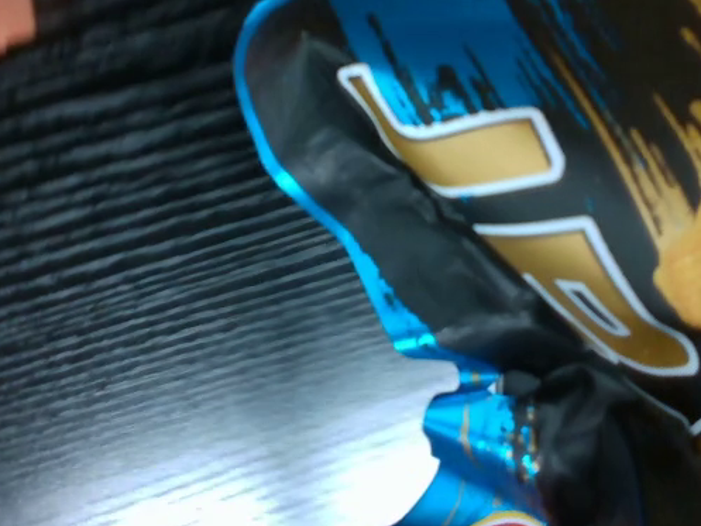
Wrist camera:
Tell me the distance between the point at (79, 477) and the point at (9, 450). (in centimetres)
Looks like 2.0 cm.
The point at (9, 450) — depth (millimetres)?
The depth is 241 mm.
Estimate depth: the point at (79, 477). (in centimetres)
That's 24.6 cm.
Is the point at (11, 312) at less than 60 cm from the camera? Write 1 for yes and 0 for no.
1
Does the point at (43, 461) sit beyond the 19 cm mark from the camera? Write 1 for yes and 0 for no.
1
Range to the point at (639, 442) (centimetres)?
Roughly 9.9 cm.
